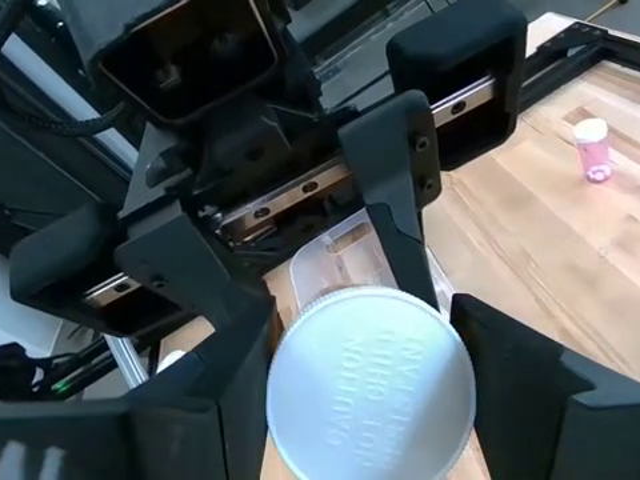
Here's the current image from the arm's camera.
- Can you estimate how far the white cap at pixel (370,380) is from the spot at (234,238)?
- 9.8 cm
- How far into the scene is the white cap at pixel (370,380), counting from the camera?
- 8.9 cm
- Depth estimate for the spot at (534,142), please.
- 50.6 cm
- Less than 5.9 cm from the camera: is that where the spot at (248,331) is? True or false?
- False
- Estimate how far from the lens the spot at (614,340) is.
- 32.5 cm
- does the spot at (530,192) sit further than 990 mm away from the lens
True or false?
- False
